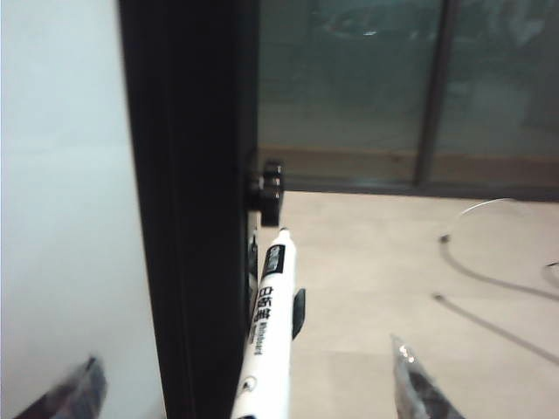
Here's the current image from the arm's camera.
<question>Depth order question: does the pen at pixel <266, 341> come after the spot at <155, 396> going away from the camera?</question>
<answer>nope</answer>
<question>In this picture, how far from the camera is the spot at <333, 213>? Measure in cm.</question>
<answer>207.9 cm</answer>
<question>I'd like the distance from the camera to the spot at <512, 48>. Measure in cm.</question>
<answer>198.3 cm</answer>
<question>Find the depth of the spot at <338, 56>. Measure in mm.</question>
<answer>1973 mm</answer>
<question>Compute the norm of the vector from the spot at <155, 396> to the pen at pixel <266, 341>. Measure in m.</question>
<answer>0.075 m</answer>
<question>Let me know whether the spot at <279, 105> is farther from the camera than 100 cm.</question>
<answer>yep</answer>
